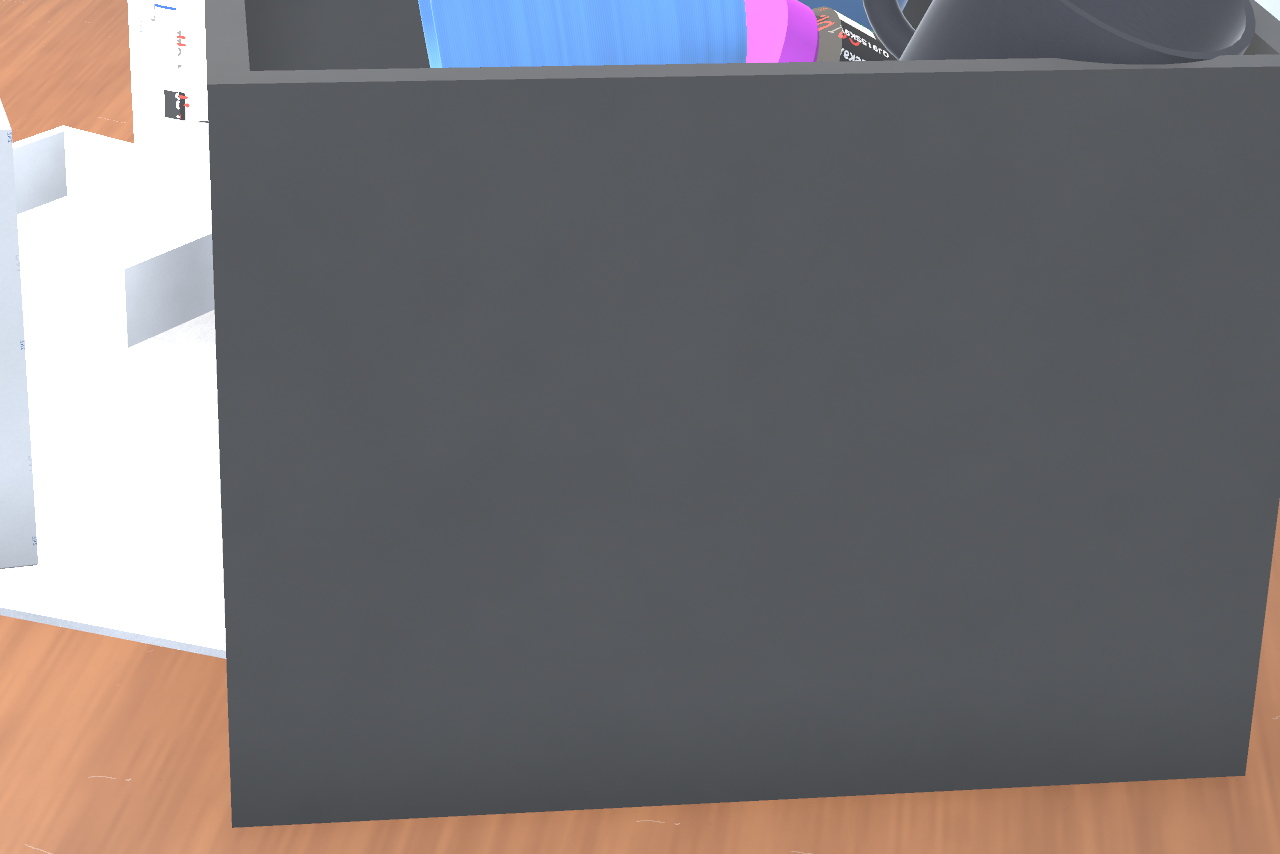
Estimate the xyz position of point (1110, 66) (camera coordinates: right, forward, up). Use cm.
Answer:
(12.6, 79.4, 9.6)

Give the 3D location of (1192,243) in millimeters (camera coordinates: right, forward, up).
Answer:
(151, 816, 50)

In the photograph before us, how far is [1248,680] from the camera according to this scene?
2.872 ft

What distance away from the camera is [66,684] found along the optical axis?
36.49 inches

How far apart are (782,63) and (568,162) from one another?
0.207 ft

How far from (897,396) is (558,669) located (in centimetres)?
12.3

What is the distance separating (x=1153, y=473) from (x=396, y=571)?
0.215 m

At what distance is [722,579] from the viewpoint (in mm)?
837

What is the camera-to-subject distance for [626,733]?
85.3 centimetres

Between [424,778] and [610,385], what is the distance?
130 millimetres

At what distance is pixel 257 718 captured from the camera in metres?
0.834

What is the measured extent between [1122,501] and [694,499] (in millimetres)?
123

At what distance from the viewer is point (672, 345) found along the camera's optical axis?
0.806 m

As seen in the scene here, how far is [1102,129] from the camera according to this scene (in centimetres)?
79.8

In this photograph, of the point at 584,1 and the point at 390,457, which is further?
the point at 584,1

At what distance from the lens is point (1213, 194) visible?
2.659 feet

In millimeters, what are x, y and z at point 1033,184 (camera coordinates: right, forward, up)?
(106, 802, 65)

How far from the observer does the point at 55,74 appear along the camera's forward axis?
4.952ft

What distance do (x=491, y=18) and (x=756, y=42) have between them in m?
0.096
